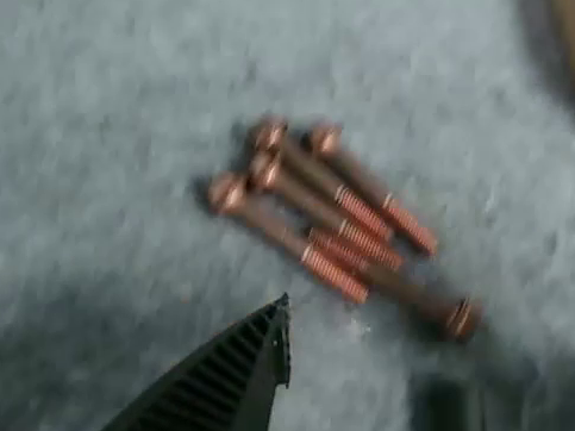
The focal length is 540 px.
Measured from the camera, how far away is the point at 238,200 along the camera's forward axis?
213mm

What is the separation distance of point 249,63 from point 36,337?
0.155 m

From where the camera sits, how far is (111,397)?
18.2 cm

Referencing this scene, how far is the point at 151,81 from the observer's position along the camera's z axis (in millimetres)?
249

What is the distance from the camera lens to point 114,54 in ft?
0.830

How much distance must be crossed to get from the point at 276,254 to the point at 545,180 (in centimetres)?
14.6

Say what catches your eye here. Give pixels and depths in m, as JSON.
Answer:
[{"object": "short black cylindrical sleeve", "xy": [457, 430], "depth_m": 0.188}]

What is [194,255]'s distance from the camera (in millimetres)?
211

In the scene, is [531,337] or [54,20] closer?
[531,337]

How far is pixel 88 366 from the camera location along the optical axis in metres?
0.185

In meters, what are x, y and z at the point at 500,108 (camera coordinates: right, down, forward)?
(0.114, -0.057, 0.283)

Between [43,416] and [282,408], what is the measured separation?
7.7cm

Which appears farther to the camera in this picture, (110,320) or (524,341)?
(524,341)

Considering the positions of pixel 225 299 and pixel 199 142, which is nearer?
pixel 225 299

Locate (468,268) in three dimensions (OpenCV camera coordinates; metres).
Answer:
(0.079, 0.023, 0.230)

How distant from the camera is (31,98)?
233 millimetres

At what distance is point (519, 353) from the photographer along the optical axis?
0.703 feet

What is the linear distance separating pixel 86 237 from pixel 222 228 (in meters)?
0.050
